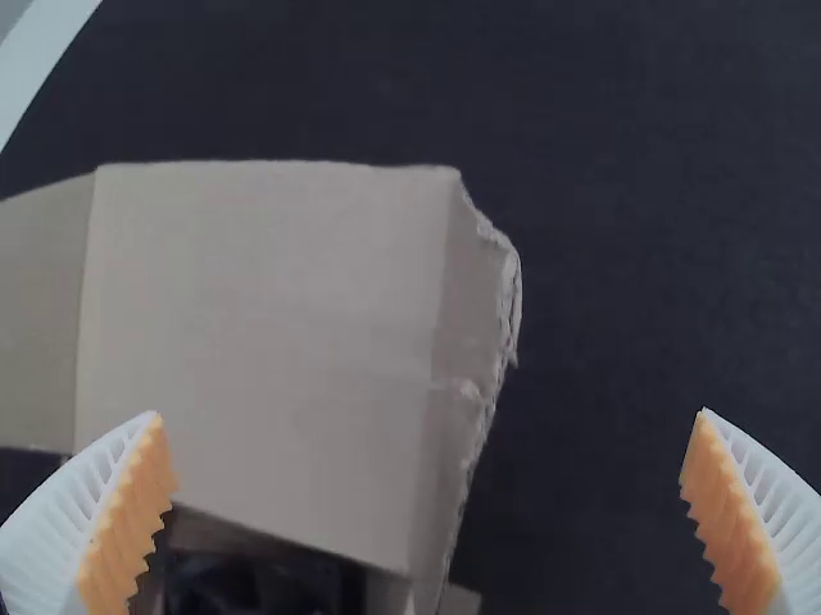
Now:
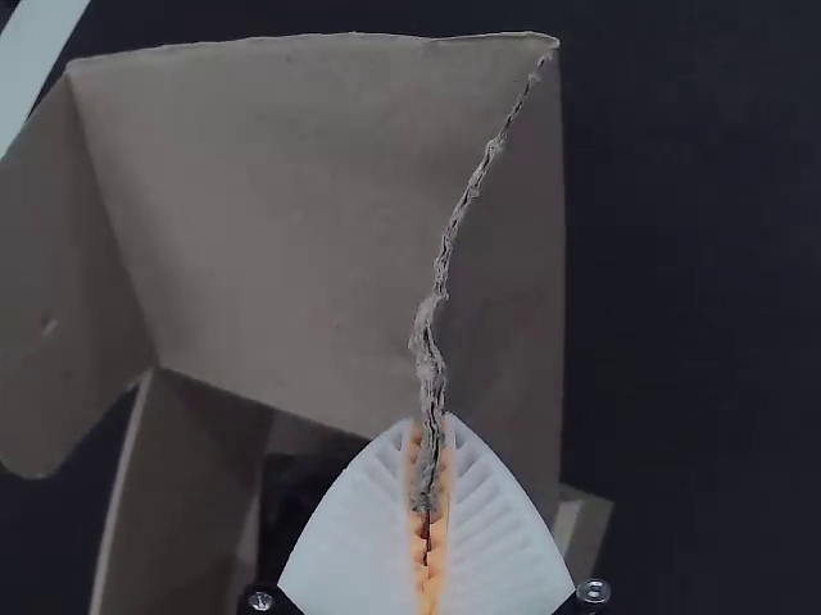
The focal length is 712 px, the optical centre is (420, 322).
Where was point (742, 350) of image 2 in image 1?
[601, 446]
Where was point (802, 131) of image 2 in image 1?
[664, 240]
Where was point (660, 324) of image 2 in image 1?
[521, 428]
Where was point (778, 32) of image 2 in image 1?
[646, 147]
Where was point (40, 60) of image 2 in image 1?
out of view
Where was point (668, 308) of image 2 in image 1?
[530, 413]
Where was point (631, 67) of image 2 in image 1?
[501, 194]
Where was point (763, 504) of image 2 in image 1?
[630, 583]
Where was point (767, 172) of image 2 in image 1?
[628, 282]
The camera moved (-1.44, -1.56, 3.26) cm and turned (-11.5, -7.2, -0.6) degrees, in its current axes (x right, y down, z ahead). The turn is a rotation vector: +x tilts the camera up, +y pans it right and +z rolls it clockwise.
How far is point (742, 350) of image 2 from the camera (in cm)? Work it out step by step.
Match in image 1: (601, 446)
Lens distortion: too large to triangulate
Depth ≈ 26.8 cm
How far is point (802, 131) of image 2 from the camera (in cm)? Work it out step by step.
Match in image 1: (664, 240)
Lens distortion: too large to triangulate
Depth ≈ 27.8 cm
